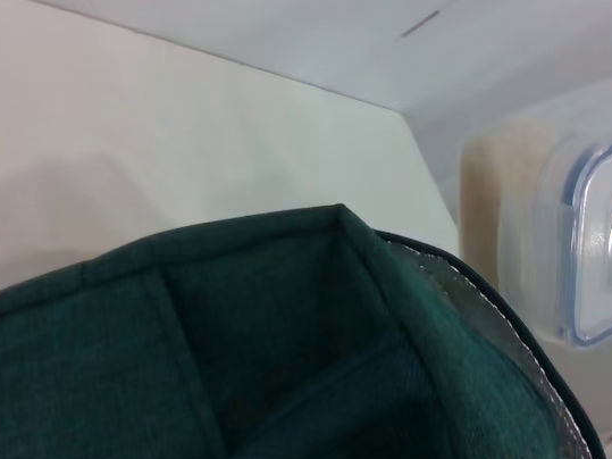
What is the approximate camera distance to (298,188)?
64.2 centimetres

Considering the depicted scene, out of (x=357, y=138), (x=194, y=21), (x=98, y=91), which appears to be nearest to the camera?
(x=98, y=91)

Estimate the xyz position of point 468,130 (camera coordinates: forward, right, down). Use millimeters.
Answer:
(1187, 277, -170)

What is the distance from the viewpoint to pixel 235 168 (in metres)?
0.570

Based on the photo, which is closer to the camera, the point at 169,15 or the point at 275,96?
the point at 169,15

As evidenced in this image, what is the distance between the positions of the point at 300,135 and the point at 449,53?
0.250 m

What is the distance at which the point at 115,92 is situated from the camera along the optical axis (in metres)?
0.488

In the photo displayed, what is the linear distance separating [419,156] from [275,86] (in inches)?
13.13

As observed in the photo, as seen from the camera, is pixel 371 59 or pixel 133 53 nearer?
pixel 133 53

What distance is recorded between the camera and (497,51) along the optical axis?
0.885 metres

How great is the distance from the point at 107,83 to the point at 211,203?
0.111 metres

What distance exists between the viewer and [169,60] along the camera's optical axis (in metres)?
0.561

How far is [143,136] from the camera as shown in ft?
1.610

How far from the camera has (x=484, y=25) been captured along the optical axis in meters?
0.788

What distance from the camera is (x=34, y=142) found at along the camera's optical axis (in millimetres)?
407

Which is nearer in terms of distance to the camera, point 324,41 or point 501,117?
point 324,41

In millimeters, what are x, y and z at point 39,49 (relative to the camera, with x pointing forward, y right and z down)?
(446, -168, -114)

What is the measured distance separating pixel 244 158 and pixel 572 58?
0.654 metres

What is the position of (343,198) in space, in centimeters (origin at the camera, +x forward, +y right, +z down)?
(70.9, 3.8, -3.2)

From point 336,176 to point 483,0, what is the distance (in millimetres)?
235

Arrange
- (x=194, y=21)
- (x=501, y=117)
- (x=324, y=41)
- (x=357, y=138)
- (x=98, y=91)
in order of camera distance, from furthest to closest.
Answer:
(x=501, y=117)
(x=357, y=138)
(x=324, y=41)
(x=194, y=21)
(x=98, y=91)

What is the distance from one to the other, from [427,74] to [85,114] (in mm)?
518

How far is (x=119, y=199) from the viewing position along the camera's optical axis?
1.452 ft
